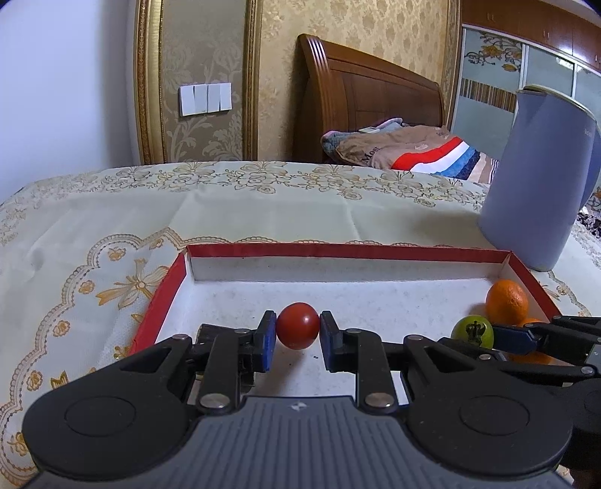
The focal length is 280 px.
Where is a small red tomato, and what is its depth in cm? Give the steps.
Position in the image: (297, 325)
Opposite edges: (281, 342), (314, 309)
Apparent size = √((314 - 281)² + (342 - 309)²) = 47 px
True size ≈ 2.4 cm
Depth = focal length · true size / apparent size = 280 · 2.4 / 47 = 14.3 cm
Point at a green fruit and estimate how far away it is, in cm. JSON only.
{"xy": [474, 330], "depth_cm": 15.7}
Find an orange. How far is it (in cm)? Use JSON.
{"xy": [506, 304], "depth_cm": 18.4}
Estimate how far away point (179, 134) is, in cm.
72.1
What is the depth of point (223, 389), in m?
0.066
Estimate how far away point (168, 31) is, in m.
0.527
